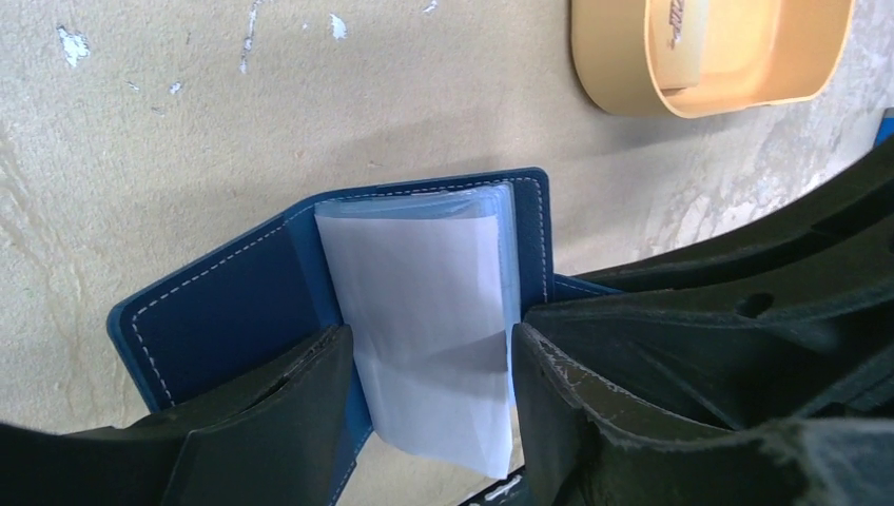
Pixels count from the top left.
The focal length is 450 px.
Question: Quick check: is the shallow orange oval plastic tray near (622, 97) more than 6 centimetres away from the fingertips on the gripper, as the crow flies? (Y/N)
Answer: Y

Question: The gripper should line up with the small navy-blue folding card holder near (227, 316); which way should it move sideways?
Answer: left

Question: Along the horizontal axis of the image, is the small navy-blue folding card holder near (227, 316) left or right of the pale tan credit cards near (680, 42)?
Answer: left

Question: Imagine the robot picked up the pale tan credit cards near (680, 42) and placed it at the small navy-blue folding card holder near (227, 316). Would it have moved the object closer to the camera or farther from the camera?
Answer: closer

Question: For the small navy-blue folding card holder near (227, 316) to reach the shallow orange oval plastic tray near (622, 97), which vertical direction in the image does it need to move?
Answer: up

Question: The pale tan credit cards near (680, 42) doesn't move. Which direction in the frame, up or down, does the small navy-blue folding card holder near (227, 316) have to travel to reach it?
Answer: up

